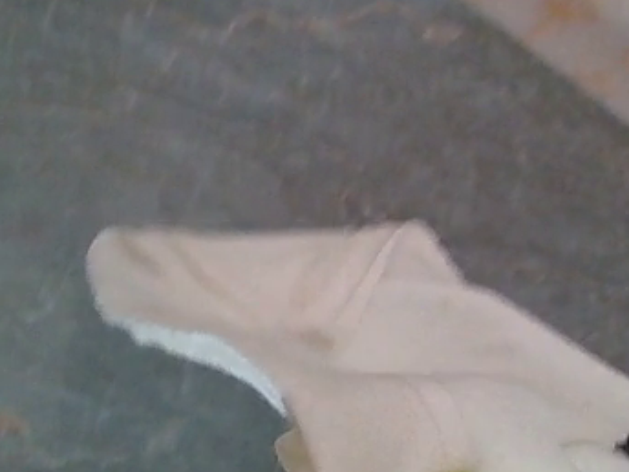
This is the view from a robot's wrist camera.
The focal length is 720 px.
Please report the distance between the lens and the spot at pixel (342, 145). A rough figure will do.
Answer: 19 in.
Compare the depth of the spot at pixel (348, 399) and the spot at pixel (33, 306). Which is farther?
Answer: The spot at pixel (33, 306).
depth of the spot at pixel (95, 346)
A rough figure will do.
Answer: 15 in.
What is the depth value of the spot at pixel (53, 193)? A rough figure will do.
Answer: 16 in.
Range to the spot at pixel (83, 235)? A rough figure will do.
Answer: 16 in.
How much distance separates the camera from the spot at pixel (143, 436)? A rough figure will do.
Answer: 15 in.
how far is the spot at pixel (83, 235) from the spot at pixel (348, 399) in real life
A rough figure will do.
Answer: 13 in.
